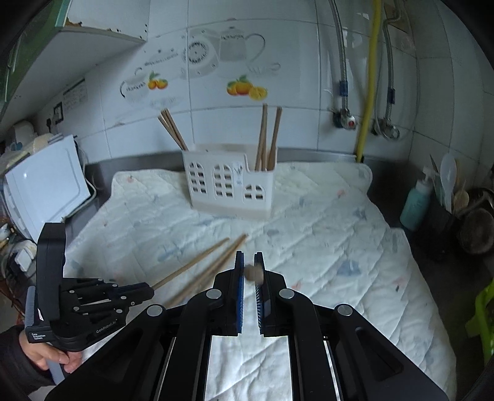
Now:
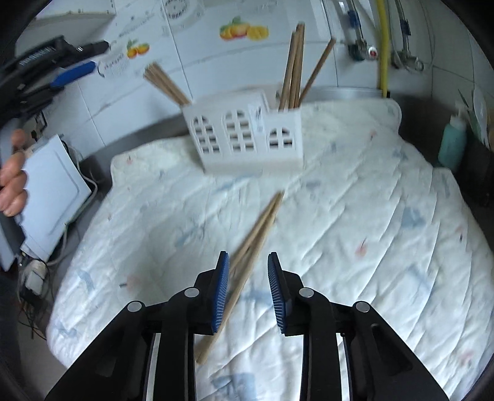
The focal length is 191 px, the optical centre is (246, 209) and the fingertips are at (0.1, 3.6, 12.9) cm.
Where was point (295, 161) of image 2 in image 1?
[263, 212]
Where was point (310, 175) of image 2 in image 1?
[273, 225]
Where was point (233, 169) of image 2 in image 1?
[214, 209]
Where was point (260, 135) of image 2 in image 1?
[239, 187]
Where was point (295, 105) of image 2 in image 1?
[268, 169]
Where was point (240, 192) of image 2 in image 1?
[215, 229]
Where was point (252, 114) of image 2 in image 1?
[234, 170]
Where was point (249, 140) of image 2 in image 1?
[230, 189]
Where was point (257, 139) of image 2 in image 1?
[236, 190]
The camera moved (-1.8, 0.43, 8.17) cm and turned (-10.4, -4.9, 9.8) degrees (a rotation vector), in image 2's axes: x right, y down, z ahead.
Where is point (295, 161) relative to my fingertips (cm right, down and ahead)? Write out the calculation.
In image 1: (263, 212)
Lens distortion: too large to triangulate
Depth: about 29.7 cm
Right of the camera: about 7.9 cm
Down from the camera: about -7.8 cm
From the fingertips = (right, down, depth) - fingertips = (7.9, -7.8, 29.7) - (0.1, 3.6, 12.9) = (7.8, -11.4, 16.8) cm
Between the fingers? no
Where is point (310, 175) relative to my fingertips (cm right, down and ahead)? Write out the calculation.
In image 1: (273, 225)
Lens distortion: too large to triangulate
Depth: about 28.8 cm
Right of the camera: about 10.1 cm
Down from the camera: about -5.4 cm
From the fingertips = (right, down, depth) - fingertips = (10.1, -5.4, 28.8) - (0.1, 3.6, 12.9) = (10.0, -9.0, 15.9) cm
Between the fingers? no
